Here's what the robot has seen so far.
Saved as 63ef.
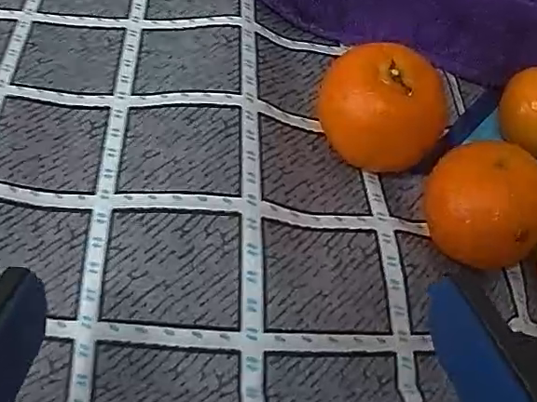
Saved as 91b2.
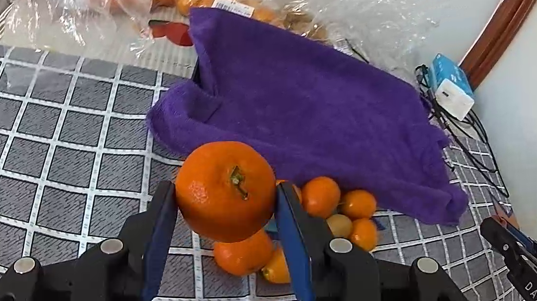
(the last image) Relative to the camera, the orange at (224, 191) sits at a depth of 10.2 centimeters.
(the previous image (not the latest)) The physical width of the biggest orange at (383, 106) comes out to 4.2 centimeters.
